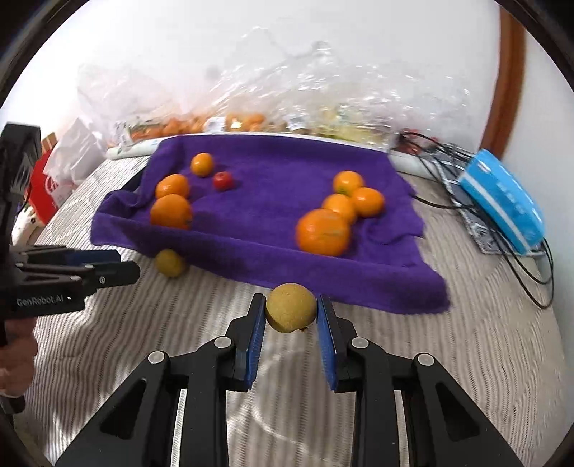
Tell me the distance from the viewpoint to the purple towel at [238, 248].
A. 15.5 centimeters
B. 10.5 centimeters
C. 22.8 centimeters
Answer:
A
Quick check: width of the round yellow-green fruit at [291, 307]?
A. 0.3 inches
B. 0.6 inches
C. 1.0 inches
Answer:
C
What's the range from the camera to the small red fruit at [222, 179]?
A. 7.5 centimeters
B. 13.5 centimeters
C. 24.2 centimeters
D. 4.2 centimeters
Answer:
C
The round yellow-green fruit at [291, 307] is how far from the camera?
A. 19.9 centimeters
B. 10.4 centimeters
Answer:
B
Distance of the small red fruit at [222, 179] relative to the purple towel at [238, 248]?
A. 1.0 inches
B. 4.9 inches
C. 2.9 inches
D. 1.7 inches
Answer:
B
